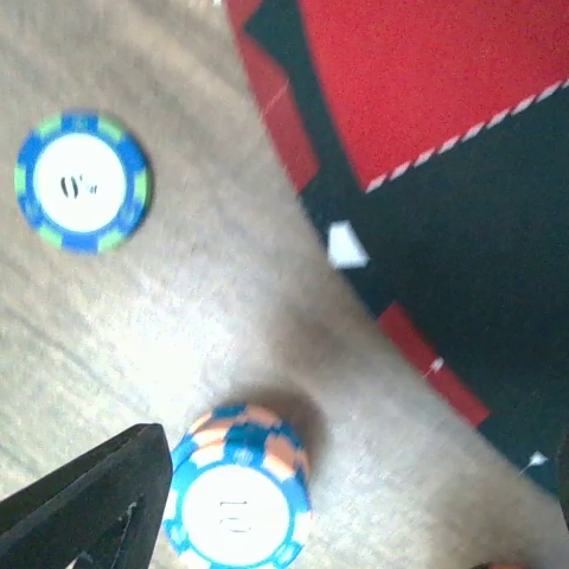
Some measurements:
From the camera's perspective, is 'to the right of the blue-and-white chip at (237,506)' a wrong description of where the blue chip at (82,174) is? Yes
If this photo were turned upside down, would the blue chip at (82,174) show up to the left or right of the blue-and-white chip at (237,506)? Right
